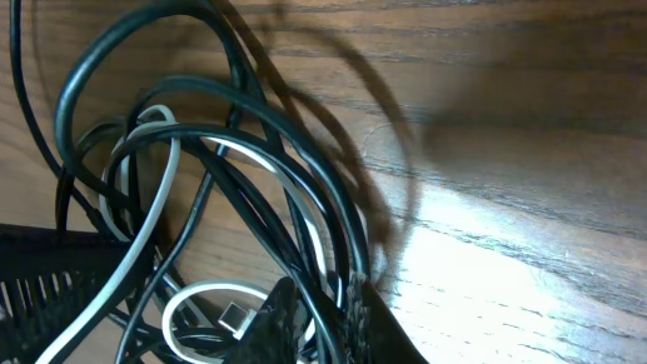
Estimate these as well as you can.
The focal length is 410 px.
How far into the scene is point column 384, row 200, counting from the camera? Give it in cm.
13.4 cm.

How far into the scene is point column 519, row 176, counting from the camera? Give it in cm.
11.3 cm.

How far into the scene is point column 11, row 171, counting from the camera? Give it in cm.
26.0 cm.

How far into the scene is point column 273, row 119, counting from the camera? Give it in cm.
13.2 cm.

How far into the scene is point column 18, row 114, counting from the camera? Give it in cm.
23.6 cm.

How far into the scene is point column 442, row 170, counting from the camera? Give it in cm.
12.2 cm.

